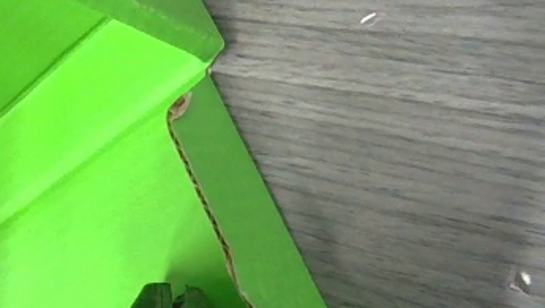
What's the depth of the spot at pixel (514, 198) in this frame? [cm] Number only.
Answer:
11.2
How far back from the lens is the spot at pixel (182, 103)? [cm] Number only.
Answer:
12.4
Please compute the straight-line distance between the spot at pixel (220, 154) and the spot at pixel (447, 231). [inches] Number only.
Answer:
1.6
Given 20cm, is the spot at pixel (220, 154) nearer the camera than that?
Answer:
yes
